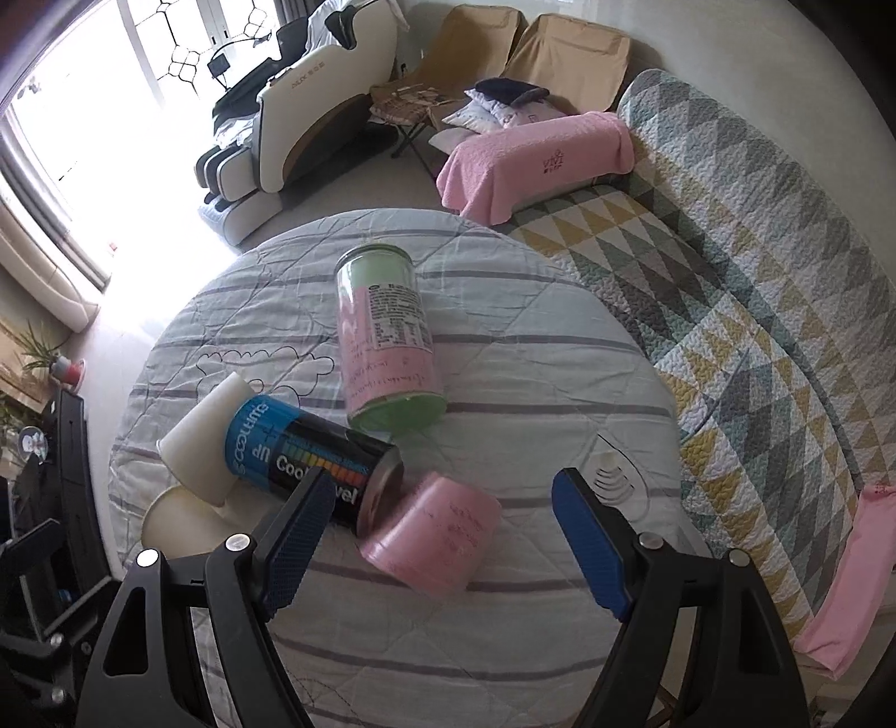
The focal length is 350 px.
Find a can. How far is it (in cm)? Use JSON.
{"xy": [393, 392], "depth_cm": 19.7}
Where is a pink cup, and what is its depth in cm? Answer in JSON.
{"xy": [434, 542], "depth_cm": 16.5}
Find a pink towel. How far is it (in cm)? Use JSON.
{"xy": [496, 170], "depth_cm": 64.5}
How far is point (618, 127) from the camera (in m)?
0.709
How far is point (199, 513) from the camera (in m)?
0.186
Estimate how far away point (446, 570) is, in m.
0.161
